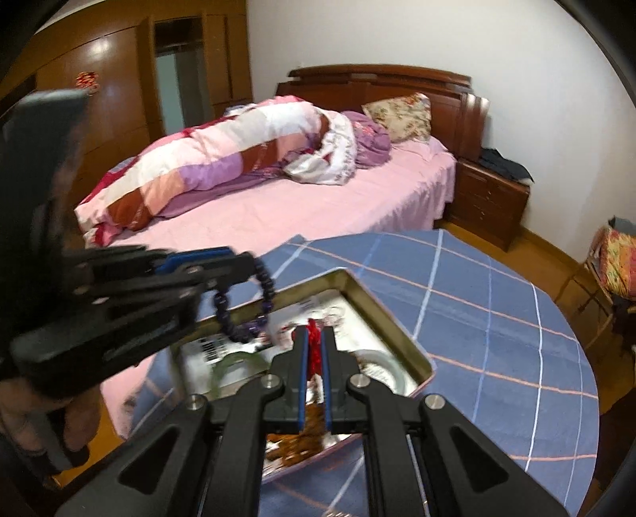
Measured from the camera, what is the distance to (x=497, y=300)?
255 millimetres

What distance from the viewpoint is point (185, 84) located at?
209.6 centimetres

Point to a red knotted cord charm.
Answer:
(313, 346)

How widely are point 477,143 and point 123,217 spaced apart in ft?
6.248

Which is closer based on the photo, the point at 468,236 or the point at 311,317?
the point at 311,317

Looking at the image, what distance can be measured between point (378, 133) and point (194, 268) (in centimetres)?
119.1

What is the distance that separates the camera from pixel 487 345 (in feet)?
0.705

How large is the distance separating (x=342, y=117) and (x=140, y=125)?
2100 mm

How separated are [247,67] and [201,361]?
10.924ft

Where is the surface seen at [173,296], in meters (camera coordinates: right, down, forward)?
(-0.055, 0.010, 0.087)

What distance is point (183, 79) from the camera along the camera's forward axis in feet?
6.804

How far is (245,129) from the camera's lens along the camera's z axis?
0.747 metres

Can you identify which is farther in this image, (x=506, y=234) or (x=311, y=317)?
(x=506, y=234)

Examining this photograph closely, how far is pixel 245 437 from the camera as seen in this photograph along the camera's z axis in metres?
0.052

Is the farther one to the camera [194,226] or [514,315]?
[194,226]

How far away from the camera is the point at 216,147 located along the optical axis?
740 mm

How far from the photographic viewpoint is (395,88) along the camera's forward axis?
51.74 inches

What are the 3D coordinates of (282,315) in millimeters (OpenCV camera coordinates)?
(-29, 46, 253)

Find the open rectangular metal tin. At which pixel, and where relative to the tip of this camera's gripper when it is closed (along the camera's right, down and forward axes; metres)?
[381,306], offset (0.065, -0.005, 0.088)
